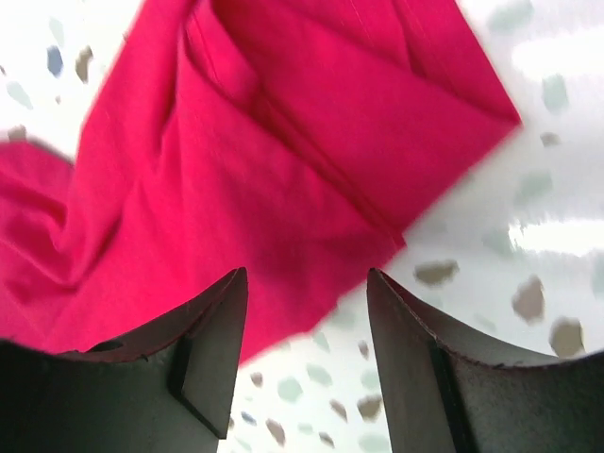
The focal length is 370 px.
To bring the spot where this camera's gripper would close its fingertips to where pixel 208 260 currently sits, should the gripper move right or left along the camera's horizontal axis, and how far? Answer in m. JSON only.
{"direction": "left", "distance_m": 0.044}

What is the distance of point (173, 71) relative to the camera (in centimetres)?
16.1

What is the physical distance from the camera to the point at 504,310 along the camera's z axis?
0.533 ft

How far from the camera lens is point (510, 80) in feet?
0.435

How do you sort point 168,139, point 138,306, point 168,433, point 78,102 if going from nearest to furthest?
point 168,433 < point 168,139 < point 78,102 < point 138,306

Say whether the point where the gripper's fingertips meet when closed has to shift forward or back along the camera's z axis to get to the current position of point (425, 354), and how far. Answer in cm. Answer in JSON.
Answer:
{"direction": "back", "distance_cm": 7.2}

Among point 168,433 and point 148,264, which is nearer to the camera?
point 168,433

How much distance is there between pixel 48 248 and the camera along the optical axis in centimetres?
23.3

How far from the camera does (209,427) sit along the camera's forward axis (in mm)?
92

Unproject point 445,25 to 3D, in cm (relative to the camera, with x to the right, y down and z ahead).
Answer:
(4.9, -7.5, 13.2)

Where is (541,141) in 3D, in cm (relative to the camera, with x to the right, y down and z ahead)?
(8.6, -3.4, 13.6)

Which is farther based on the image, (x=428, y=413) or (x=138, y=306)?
(x=138, y=306)

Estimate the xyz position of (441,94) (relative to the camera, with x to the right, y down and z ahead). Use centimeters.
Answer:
(4.8, -5.0, 13.5)

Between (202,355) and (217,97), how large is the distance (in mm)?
95

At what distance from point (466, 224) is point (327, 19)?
0.327 feet

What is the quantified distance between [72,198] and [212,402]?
159 millimetres

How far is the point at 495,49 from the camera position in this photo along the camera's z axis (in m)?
0.131

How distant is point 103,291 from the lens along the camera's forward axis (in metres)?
0.236

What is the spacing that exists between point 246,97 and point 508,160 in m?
0.104

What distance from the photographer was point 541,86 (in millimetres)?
130

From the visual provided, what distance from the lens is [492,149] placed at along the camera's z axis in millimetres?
141

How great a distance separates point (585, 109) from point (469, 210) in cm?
5.2

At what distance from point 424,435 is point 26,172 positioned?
0.849 feet

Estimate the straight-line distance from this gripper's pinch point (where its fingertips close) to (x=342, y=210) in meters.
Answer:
0.033

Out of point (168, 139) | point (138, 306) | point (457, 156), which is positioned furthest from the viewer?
point (138, 306)

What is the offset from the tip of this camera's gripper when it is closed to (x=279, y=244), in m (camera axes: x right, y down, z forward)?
(-0.012, -0.012, 0.016)

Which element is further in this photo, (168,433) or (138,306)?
(138,306)
